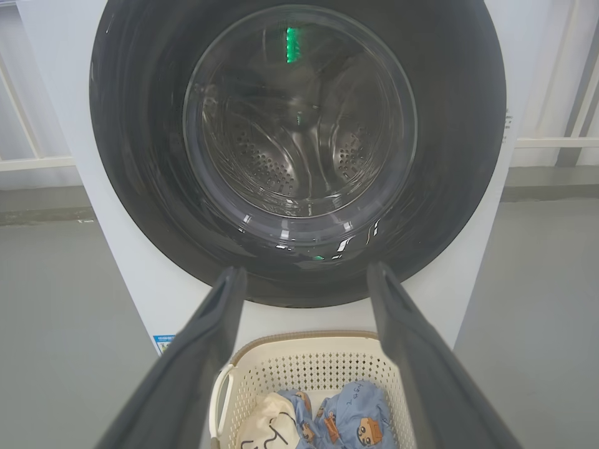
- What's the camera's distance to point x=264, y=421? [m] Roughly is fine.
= 0.46
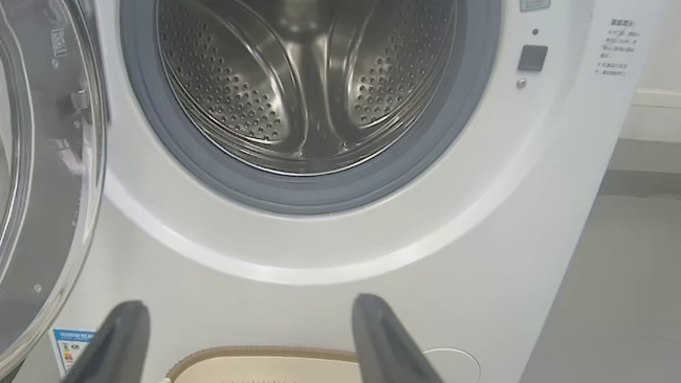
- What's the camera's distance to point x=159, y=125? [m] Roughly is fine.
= 0.48
